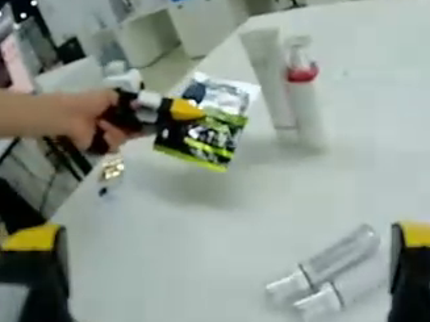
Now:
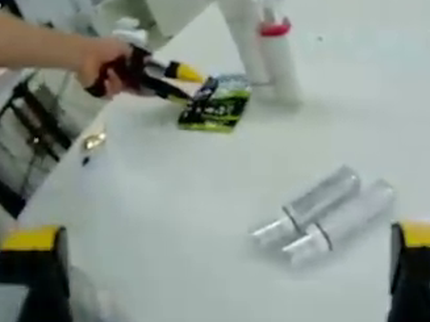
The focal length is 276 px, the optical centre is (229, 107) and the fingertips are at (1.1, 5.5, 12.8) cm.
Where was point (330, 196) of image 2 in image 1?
[347, 255]
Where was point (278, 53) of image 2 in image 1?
[303, 98]
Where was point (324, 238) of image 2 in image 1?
[336, 296]
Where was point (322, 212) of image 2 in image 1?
[338, 271]
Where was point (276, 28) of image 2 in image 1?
[303, 74]
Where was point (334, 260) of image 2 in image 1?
[347, 319]
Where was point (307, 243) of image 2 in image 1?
[319, 300]
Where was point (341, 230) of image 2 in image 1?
[355, 290]
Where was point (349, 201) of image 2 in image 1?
[366, 261]
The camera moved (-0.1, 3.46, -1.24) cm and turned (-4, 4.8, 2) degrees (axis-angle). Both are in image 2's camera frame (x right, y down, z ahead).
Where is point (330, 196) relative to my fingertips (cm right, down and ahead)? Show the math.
In image 1: (347, 255)
Lens distortion: too large to triangulate
Depth ≈ 24.0 cm
Right of the camera ≈ 9.6 cm
Down from the camera ≈ 8.5 cm
Offset = (right, down, depth) - fingertips = (9.6, 8.5, 24.0) - (1.1, 5.5, 12.8) = (8.5, 3.0, 11.2) cm
If I closed now, would that point be between the fingertips? no
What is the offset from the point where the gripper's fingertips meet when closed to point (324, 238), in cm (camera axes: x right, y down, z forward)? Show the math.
In image 1: (336, 296)
Lens distortion: too large to triangulate
Depth ≈ 21.4 cm
Right of the camera ≈ 8.4 cm
Down from the camera ≈ 11.6 cm
Offset = (right, down, depth) - fingertips = (8.4, 11.6, 21.4) - (1.1, 5.5, 12.8) = (7.3, 6.1, 8.6) cm
If I closed now, would that point be between the fingertips? no
